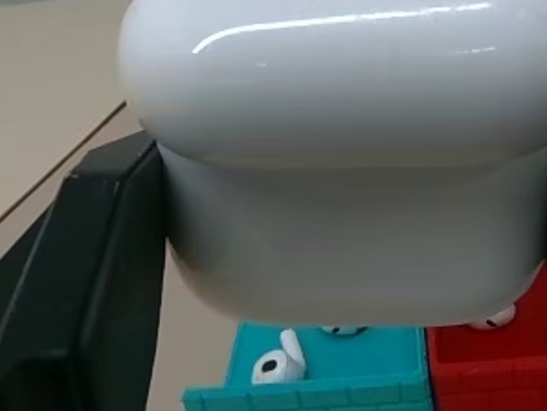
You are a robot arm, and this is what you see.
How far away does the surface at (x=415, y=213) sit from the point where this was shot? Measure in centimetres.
8.9
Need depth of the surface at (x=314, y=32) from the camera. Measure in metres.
0.075
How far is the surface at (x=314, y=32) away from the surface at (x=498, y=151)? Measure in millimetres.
24
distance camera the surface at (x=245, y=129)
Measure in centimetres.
7.8
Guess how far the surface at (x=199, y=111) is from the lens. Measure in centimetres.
7.7
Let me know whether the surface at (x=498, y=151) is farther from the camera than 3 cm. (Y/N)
Y
